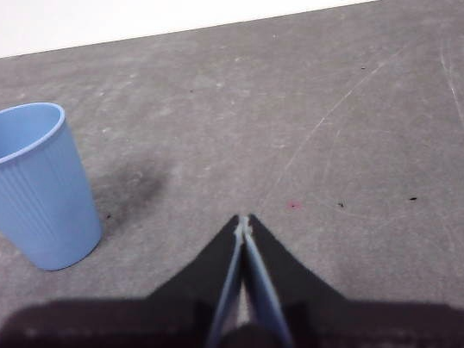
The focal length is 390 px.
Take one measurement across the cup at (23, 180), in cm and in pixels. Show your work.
Real size ≈ 12.1 cm
Opposite edges: (1, 110), (51, 270)
Size in the image = sqrt((51 - 1)^2 + (270 - 110)^2) = 168 px
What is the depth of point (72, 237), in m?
0.272
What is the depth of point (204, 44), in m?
0.652
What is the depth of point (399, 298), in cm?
22.4
